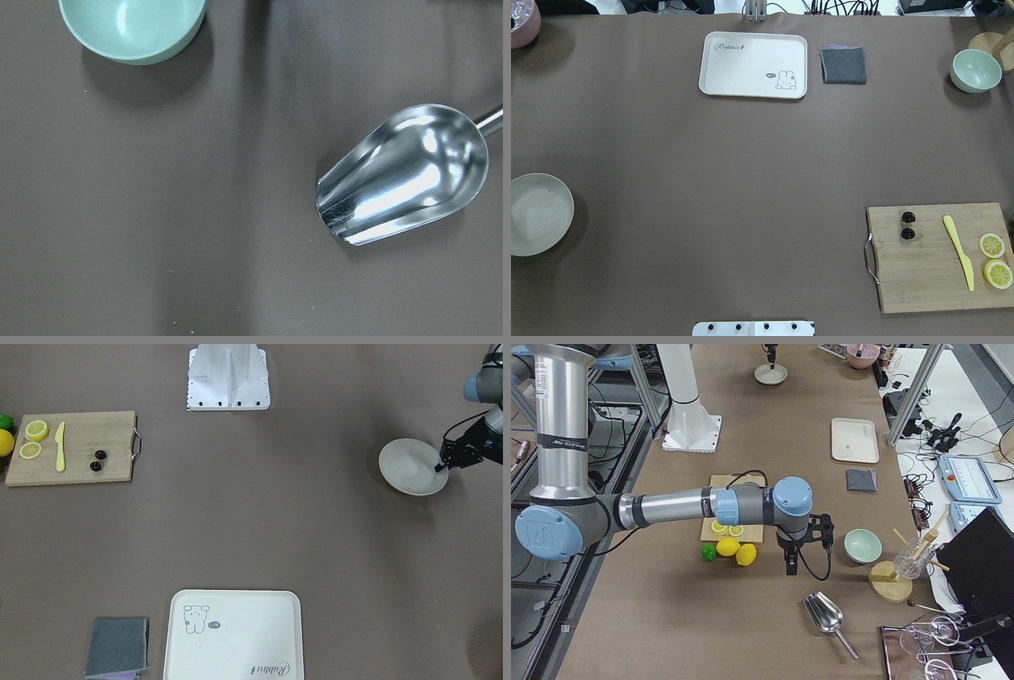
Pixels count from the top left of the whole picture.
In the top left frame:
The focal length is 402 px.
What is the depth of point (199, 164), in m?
0.396
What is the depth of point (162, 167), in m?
0.399
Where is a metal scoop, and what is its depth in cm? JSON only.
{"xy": [402, 174], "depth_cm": 35.8}
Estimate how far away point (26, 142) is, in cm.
40.9
